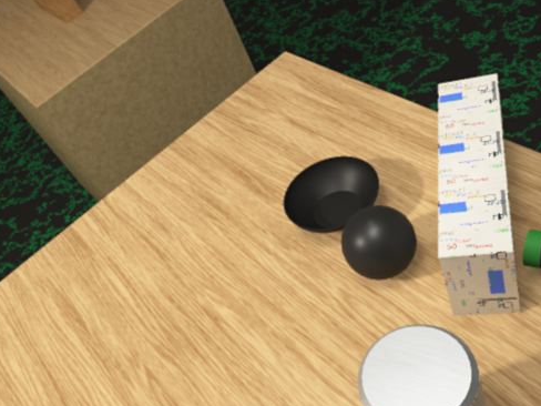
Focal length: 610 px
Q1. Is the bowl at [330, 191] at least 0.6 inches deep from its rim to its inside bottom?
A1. Yes.

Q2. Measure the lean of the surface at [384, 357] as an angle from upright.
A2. 90°.

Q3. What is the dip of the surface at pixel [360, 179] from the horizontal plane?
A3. 45°.

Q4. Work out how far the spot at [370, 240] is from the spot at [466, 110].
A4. 5.8 inches.

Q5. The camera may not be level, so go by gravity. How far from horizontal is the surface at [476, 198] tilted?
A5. 0°.

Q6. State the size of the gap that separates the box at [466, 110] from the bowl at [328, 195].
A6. 2.5 inches.

